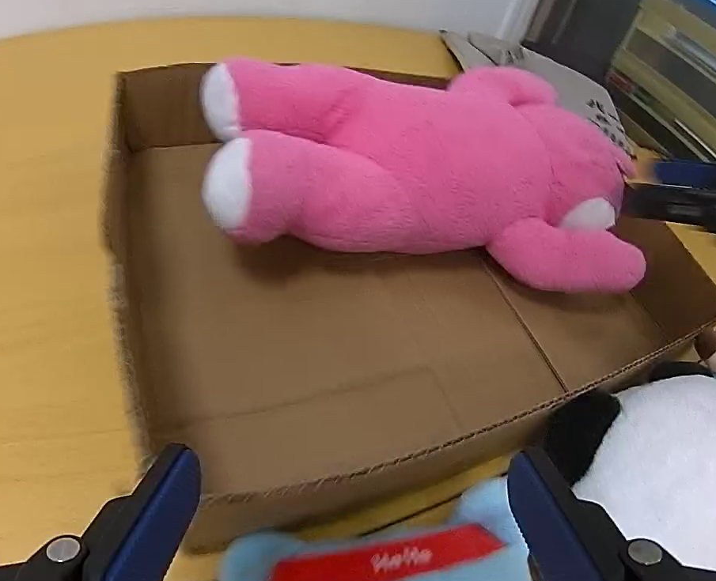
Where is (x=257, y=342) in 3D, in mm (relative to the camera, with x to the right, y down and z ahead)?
(-60, 31, 285)

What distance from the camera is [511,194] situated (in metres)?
0.345

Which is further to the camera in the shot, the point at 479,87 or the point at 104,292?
the point at 479,87

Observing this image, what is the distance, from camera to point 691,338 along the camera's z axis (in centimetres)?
28.3

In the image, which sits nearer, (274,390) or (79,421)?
(79,421)

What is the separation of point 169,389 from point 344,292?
13.3 centimetres

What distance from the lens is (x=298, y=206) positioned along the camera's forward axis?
0.911ft

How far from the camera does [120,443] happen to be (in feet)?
0.732

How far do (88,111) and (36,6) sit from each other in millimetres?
344

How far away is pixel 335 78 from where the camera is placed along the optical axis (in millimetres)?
335

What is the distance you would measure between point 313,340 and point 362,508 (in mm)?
110

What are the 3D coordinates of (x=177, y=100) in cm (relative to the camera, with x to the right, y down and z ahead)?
(-14.3, -15.3, 35.1)

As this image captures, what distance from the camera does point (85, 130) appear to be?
394 millimetres

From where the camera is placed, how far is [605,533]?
0.075 m

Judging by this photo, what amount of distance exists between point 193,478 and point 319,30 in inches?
30.65

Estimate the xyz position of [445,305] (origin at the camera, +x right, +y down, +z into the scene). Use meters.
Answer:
(0.063, 0.011, 0.351)

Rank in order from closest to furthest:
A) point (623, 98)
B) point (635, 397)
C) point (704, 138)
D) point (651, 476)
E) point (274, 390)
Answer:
1. point (651, 476)
2. point (635, 397)
3. point (274, 390)
4. point (704, 138)
5. point (623, 98)

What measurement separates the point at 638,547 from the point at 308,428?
20.9 centimetres

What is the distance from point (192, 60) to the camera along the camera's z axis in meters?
0.546

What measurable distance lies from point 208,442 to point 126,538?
0.170 meters

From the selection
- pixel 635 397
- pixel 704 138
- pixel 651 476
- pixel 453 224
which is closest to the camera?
pixel 651 476

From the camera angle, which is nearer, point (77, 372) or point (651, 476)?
point (651, 476)

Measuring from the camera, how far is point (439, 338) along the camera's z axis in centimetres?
32.8
